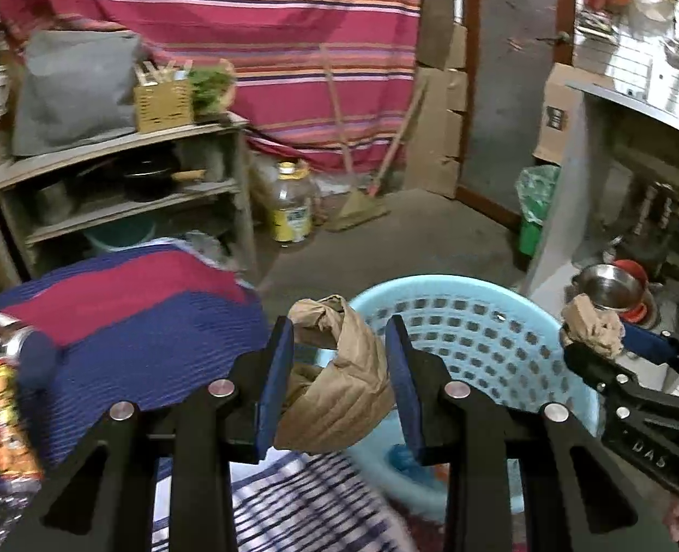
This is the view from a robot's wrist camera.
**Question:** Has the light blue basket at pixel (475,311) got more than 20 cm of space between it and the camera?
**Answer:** yes

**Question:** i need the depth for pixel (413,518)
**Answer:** about 16.1 cm

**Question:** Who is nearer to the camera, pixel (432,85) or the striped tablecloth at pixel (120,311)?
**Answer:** the striped tablecloth at pixel (120,311)

